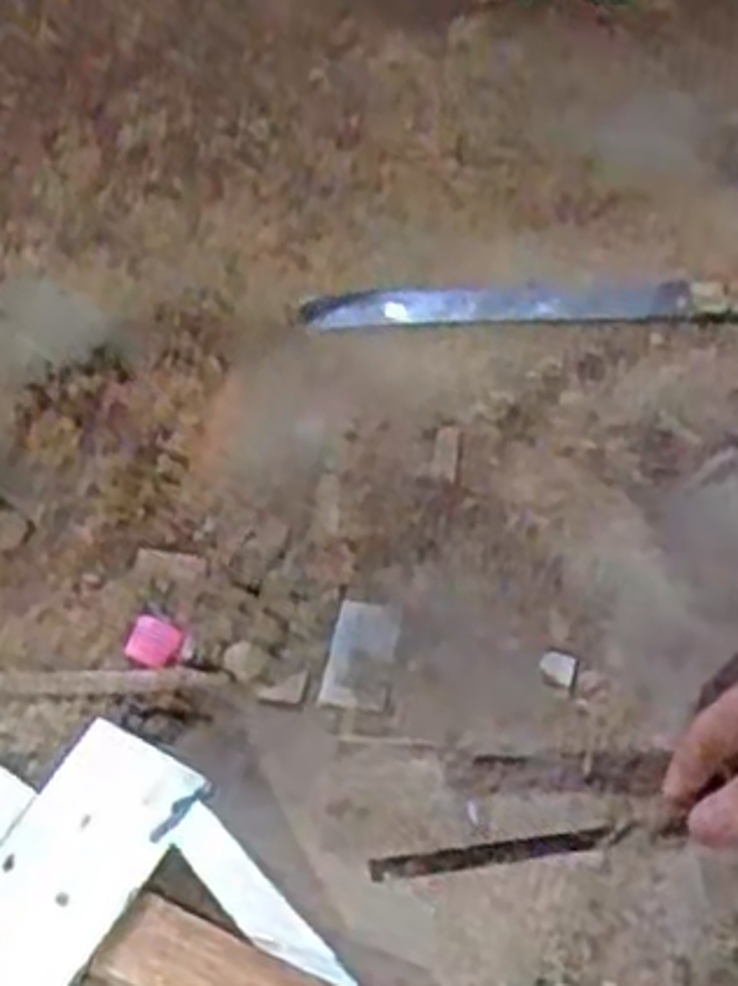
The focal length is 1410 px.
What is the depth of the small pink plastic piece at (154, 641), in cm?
65.2
